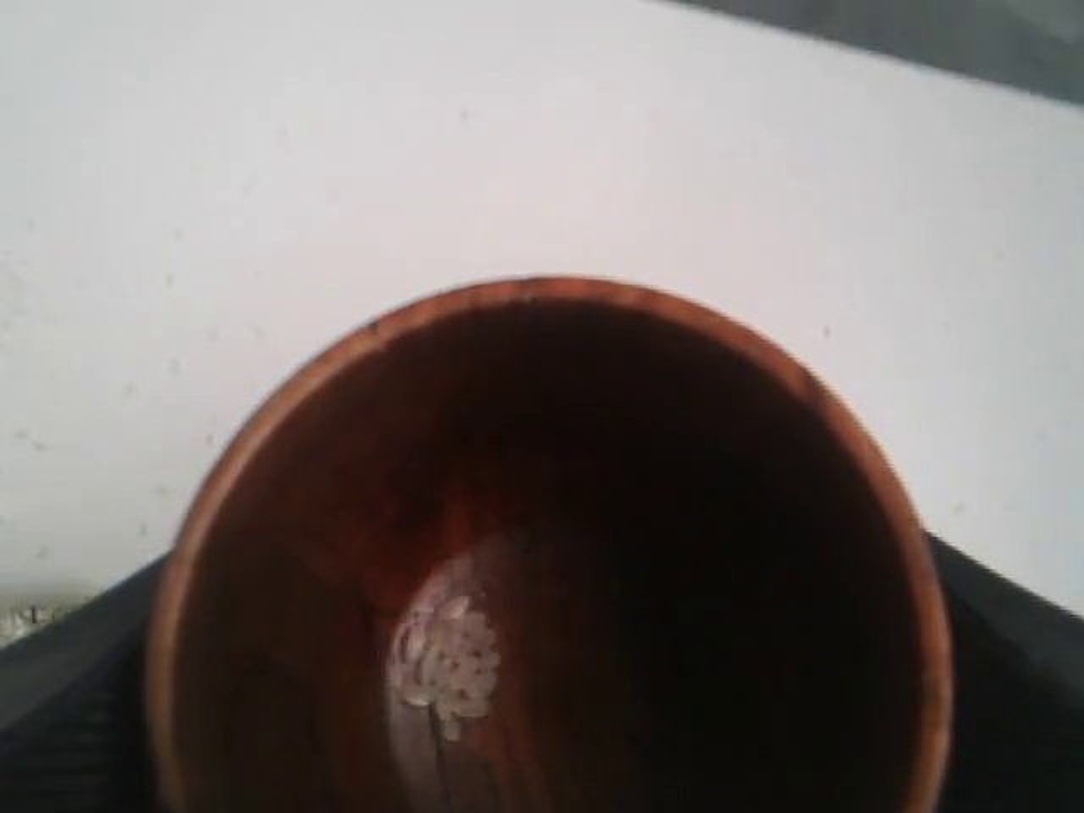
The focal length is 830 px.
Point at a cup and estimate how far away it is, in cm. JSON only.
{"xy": [542, 558], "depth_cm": 13.9}
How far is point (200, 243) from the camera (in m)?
0.331
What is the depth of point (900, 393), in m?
0.326
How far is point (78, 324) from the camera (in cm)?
31.4
